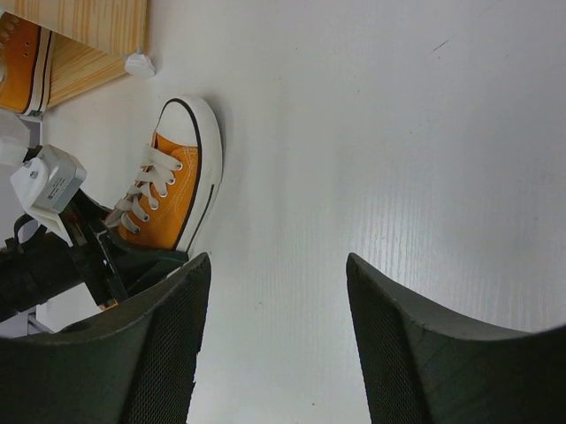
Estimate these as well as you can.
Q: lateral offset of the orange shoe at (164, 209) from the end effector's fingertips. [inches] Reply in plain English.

Looks like 4.6 inches to the left.

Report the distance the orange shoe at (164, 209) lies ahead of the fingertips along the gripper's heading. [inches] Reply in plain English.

I'd say 5.9 inches.

